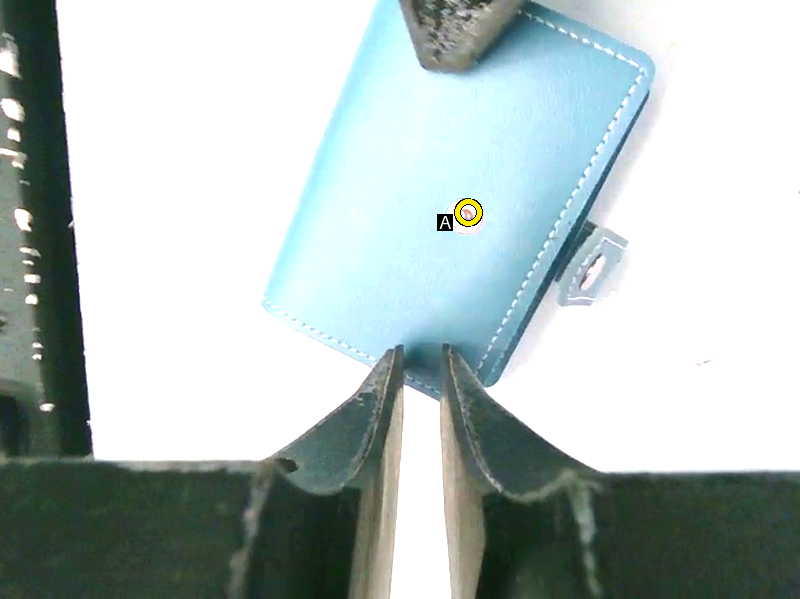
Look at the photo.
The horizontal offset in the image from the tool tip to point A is 13 millimeters right.
